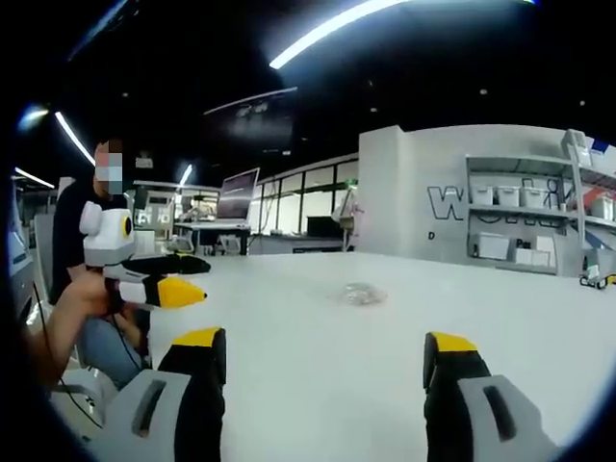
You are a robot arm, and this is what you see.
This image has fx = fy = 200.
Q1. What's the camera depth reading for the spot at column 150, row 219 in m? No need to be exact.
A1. 3.6

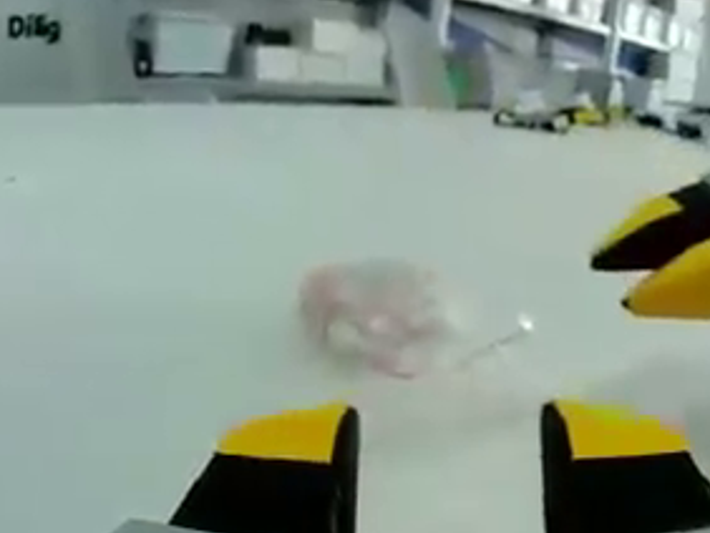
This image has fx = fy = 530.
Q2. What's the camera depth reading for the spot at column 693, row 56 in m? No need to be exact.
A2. 3.6

